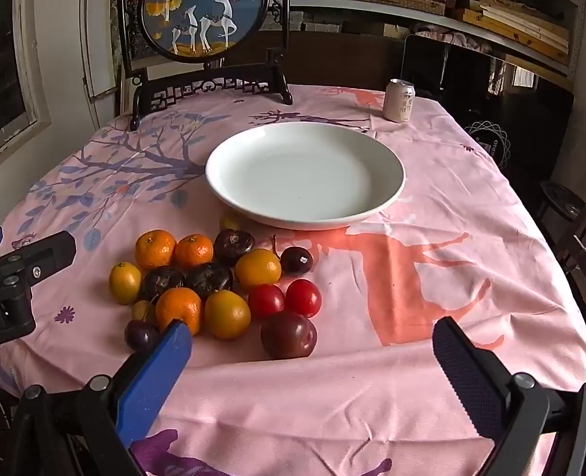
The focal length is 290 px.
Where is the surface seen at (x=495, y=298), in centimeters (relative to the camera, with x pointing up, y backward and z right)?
(-6.0, -22.9, 19.7)

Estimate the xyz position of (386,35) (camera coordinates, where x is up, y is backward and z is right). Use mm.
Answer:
(951, -1061, 421)

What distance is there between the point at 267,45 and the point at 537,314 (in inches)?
54.77

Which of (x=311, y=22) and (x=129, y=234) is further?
(x=311, y=22)

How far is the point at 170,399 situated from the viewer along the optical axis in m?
0.168

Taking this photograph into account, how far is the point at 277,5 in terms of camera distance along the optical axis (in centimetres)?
52.3

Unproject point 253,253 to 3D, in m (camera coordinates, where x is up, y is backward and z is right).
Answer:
(-0.014, -0.248, -0.034)

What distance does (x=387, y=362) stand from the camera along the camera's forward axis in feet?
0.628

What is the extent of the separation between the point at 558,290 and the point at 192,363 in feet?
1.255

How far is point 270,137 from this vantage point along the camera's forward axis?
437 millimetres

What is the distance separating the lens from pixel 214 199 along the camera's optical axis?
0.352 m

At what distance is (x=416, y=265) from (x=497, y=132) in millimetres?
1264

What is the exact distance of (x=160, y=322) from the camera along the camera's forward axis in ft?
0.651

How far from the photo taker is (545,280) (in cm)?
23.5

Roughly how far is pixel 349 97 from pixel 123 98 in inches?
52.80

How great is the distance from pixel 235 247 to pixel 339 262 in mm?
100

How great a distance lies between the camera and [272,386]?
7.10 inches

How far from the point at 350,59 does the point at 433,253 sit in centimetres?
115.8

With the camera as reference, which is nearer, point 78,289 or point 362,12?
point 78,289

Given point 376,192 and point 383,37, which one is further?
point 383,37

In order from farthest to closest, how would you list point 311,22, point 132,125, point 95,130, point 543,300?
point 95,130 > point 311,22 > point 132,125 > point 543,300

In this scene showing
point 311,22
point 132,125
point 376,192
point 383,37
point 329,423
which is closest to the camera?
point 329,423

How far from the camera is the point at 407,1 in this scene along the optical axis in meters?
0.885
